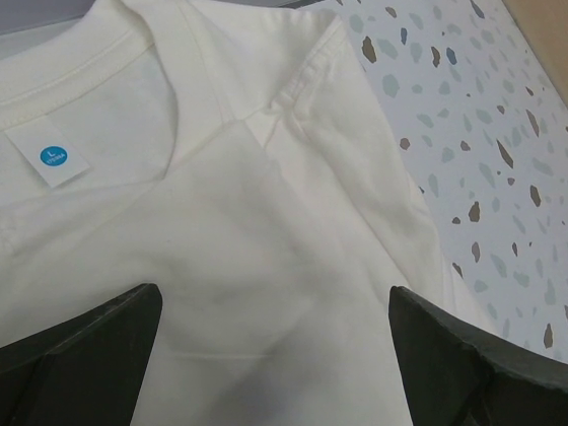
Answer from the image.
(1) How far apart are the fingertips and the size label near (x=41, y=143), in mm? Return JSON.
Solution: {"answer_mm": 105}
